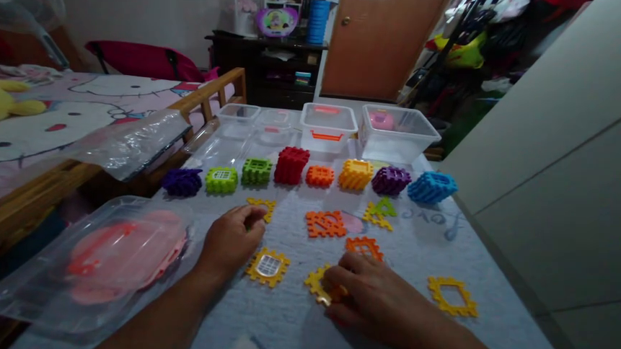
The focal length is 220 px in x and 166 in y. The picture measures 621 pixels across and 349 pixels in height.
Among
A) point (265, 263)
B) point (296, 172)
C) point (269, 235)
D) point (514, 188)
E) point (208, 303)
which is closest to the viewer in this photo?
point (208, 303)

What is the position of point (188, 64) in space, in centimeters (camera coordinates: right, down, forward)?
(-65.8, -78.9, 106.6)

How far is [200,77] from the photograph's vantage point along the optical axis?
1160 millimetres

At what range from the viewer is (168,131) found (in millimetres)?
508

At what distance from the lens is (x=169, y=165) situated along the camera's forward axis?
61.0 cm

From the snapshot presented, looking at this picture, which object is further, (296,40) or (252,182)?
(296,40)

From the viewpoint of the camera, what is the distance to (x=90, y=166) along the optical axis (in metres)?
0.351

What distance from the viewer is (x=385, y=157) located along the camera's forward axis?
2.025 feet

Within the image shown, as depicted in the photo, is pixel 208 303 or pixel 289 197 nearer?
pixel 208 303

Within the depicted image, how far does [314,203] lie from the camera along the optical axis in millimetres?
456

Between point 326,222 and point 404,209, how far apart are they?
0.556 feet

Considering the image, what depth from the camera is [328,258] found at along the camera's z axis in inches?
14.85

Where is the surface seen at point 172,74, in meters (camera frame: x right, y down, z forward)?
(-0.725, -0.694, 1.037)

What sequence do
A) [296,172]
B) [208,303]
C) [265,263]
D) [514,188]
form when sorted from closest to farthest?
[208,303]
[265,263]
[296,172]
[514,188]

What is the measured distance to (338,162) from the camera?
571mm

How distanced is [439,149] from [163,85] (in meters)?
1.827

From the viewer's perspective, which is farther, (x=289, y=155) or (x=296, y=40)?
(x=296, y=40)

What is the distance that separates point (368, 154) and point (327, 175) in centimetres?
20.8

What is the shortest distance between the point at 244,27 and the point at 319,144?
1826 mm

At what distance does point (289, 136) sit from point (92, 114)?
76.6cm

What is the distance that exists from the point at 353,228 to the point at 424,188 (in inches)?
7.06

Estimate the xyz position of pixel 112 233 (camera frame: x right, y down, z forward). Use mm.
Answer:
(-291, 114, 330)

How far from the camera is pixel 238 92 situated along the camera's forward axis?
105.8 centimetres
